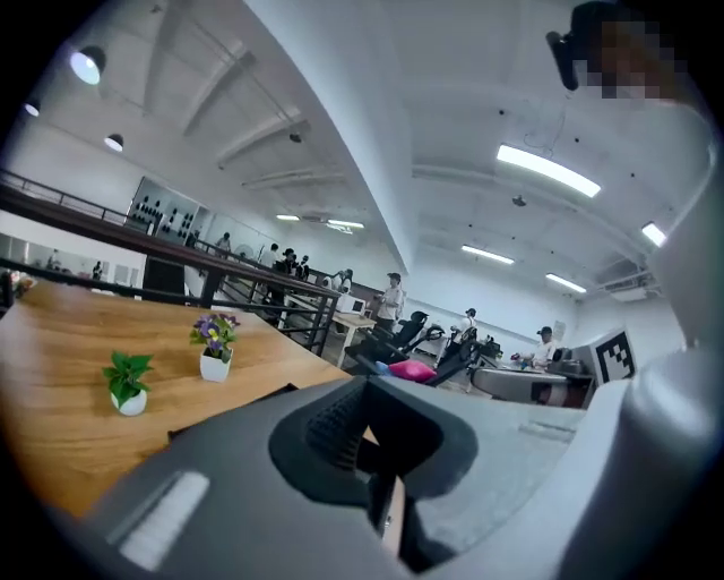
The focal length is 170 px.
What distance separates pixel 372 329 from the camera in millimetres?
2345

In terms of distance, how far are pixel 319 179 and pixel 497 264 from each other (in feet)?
16.57

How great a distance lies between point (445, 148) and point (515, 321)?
4230 mm

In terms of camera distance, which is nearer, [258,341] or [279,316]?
[258,341]

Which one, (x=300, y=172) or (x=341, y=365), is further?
(x=300, y=172)

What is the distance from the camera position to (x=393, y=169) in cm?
194.4

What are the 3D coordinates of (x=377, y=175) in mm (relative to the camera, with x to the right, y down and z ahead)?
(139, -1285, 1674)

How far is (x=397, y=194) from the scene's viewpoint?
2.33 m

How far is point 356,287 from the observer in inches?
200.00

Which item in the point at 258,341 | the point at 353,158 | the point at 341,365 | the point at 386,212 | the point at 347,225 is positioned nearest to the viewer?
the point at 258,341

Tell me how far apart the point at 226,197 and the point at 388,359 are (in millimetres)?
5928

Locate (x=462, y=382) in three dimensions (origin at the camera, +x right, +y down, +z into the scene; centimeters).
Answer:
(195.1, 182.4, 292.5)

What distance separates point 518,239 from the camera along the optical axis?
9.832 ft

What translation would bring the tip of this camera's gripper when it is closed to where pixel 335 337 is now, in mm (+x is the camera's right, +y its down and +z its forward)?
(-610, 888, 3319)

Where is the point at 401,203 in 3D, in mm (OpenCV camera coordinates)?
(588, -1427, 2561)

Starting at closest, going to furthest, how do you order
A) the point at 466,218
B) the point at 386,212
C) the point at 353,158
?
the point at 353,158 < the point at 386,212 < the point at 466,218

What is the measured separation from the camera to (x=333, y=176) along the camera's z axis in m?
3.34

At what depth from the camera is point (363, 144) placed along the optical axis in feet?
4.21

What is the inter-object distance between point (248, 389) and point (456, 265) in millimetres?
4959

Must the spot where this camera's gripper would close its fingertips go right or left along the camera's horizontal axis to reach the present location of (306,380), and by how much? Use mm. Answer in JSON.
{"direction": "left", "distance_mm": 189}

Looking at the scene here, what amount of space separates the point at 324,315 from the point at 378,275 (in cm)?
329.4

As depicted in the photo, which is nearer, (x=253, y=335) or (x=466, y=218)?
(x=253, y=335)

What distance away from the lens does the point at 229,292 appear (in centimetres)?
281.8

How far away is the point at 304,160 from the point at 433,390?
4375mm

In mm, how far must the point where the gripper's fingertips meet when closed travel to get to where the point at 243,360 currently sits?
513

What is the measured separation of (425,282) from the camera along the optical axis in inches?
178.78

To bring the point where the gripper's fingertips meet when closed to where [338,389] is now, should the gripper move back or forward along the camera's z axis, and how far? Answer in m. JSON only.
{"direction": "back", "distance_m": 0.026}
